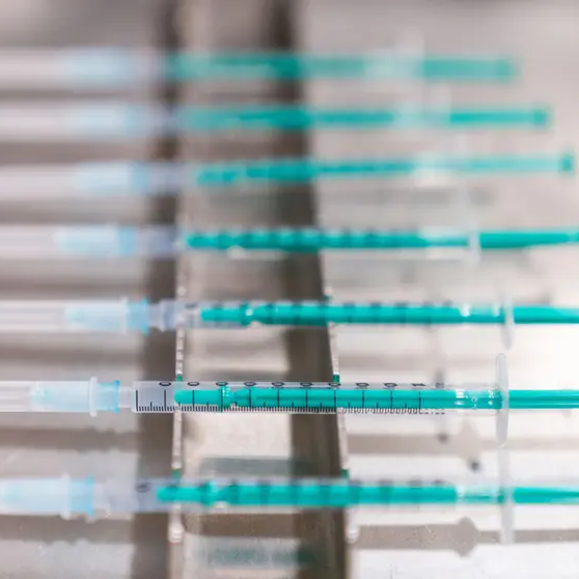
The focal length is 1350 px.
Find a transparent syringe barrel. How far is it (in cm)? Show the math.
Location: (314, 396)
Edge pixels: (134, 393), (501, 400)
Size in the image = sqrt((501 - 134)**2 + (400 - 393)**2) = 367 px
True size ~ 7.4 cm
Depth = focal length * true size / size in the image = 1350 * 7.4 / 367 = 27.2 cm
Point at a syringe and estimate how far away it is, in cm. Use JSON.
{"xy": [220, 398], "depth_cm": 27.1}
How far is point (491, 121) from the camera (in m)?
0.342
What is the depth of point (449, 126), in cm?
34.3
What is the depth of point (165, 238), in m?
0.310
